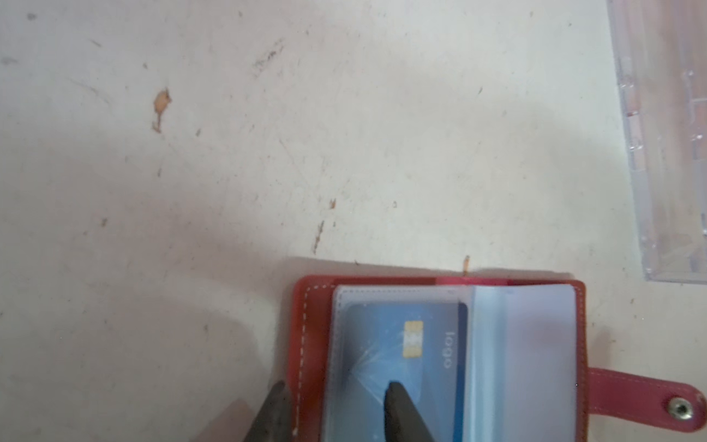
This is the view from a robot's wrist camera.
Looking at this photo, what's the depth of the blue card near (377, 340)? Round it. about 12cm
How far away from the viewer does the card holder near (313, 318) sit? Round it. about 11cm
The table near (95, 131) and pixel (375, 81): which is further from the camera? pixel (375, 81)
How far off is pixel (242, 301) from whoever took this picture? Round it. about 10cm
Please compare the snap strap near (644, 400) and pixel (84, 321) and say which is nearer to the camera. pixel (84, 321)
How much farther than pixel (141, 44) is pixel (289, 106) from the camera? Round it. about 2cm
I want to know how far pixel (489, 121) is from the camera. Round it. about 16cm
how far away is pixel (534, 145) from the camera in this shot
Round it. about 18cm
